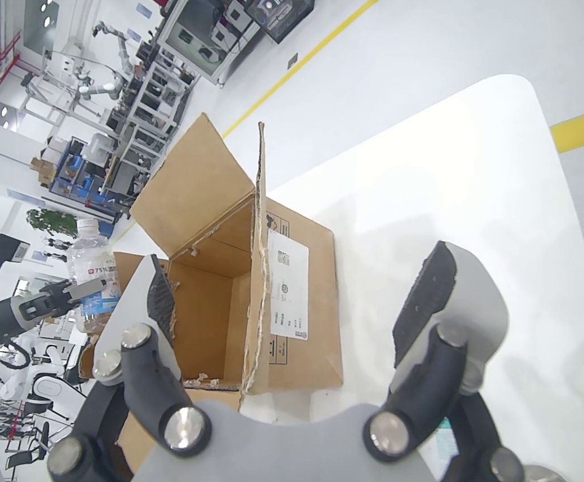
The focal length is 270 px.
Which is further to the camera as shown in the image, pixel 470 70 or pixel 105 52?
pixel 105 52

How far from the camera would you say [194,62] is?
318.0 cm

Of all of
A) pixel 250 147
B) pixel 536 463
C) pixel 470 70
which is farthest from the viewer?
pixel 250 147

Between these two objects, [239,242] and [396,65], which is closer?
[239,242]

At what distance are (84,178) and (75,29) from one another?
2544 mm

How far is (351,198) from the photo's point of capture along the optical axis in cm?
44.7

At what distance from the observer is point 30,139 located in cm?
477.9

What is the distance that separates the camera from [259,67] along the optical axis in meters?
2.705

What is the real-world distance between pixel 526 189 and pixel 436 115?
167mm

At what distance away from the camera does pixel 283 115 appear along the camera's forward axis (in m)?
2.047

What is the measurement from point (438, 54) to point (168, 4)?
3054 millimetres

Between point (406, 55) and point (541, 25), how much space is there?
57.2 cm

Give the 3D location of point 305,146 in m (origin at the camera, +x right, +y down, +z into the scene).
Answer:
(0.068, -0.582, 1.701)

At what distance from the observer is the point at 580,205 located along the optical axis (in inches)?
25.98

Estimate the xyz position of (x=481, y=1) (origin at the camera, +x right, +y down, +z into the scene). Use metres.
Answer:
(0.805, -1.022, 1.068)

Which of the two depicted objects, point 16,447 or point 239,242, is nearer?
point 239,242

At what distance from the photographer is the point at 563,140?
2.394 feet

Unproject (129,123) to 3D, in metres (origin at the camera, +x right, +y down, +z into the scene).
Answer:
(-2.687, -1.927, 4.407)

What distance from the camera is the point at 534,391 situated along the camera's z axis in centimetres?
21.4

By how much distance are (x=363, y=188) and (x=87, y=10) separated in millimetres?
6300

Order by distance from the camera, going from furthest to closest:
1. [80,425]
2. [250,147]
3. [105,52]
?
[105,52] → [250,147] → [80,425]

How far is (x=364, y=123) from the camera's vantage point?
138.1 cm

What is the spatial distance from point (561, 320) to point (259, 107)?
8.504 feet
